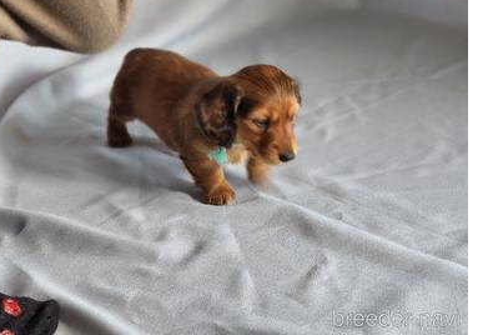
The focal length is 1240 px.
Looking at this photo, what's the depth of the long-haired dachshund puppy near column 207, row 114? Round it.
About 132 cm

